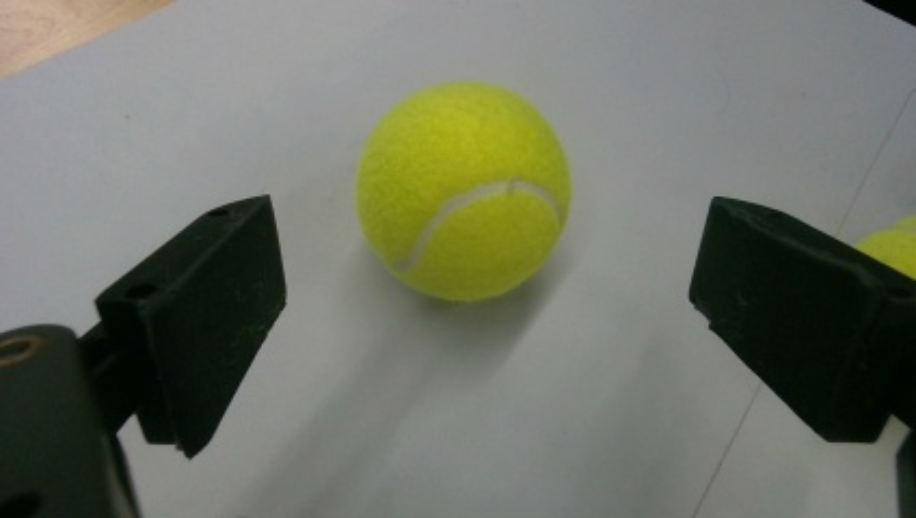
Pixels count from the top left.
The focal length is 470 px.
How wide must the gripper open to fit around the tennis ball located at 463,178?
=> The breadth of the tennis ball located at 463,178 is about 60 mm.
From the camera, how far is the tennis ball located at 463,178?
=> The photo places the tennis ball located at 463,178 at a depth of 117 mm.
